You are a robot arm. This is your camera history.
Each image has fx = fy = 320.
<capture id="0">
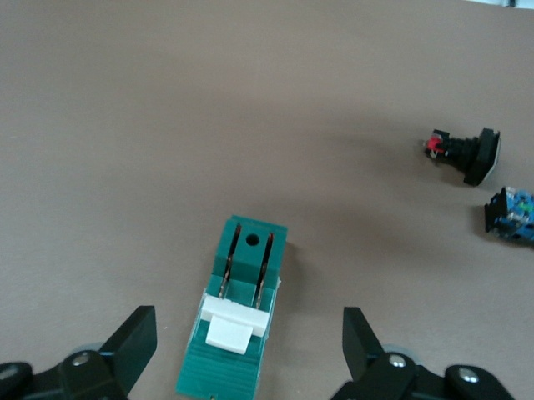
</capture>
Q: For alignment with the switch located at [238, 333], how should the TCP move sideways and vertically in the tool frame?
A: 0.3 inches to the left; 0.3 inches down
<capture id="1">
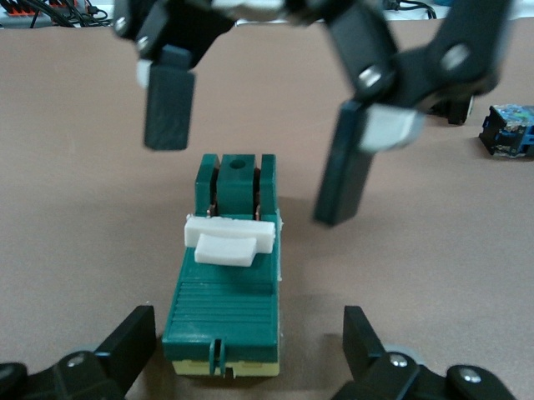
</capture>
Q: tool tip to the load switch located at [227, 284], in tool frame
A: 0.3 inches to the left; 1.3 inches up; 1.1 inches back
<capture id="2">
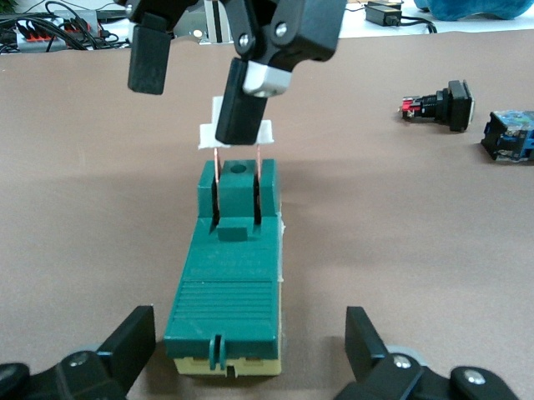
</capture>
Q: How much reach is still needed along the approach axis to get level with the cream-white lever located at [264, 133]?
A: 0.8 inches
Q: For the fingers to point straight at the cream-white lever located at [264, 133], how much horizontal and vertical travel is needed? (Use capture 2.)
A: 0.3 inches to the right; 3.9 inches up
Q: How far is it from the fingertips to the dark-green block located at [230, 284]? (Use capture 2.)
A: 1.6 inches
